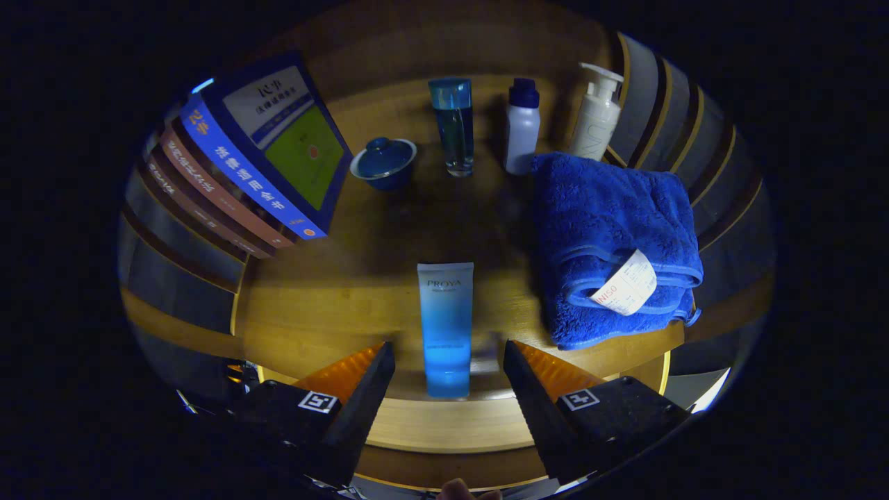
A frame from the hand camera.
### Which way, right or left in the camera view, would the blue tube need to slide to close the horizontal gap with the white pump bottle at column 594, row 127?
right

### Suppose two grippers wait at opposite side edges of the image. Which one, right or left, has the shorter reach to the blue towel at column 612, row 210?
right

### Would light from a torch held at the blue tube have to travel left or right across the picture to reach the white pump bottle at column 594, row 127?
right

